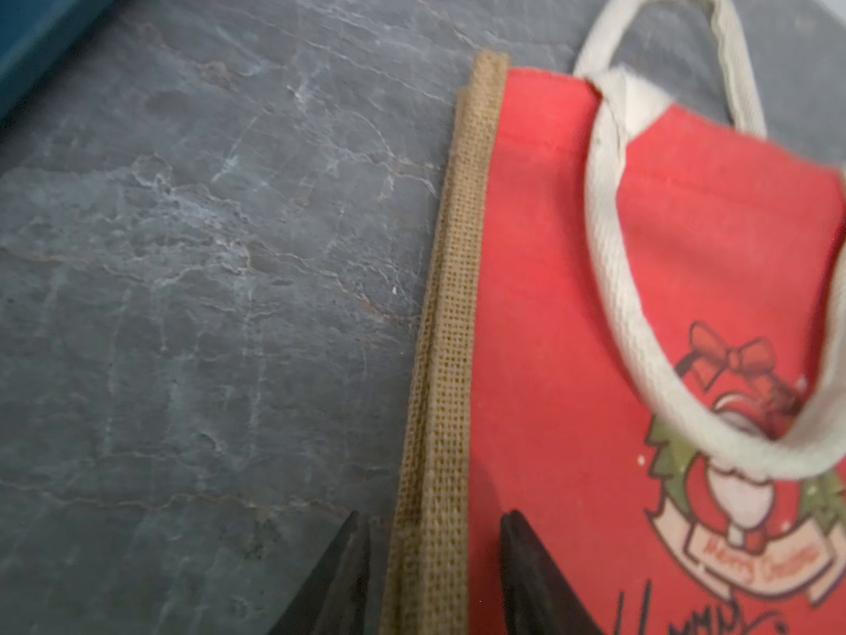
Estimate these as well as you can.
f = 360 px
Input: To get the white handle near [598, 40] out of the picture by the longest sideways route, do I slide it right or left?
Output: left
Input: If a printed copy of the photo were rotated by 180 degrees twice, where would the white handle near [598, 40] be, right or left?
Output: right
